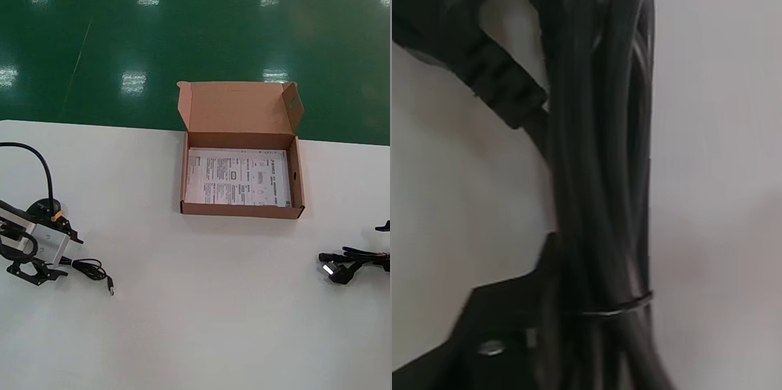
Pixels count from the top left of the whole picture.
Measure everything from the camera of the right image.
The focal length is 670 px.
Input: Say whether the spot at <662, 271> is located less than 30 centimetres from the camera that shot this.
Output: yes
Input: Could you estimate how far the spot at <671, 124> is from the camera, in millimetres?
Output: ~182 millimetres
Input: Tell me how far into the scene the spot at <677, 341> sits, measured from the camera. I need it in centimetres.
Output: ~18.0 centimetres
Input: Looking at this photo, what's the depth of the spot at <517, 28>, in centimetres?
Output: ~18.2 centimetres
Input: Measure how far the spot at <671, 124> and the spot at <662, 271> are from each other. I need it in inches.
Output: ~1.6 inches
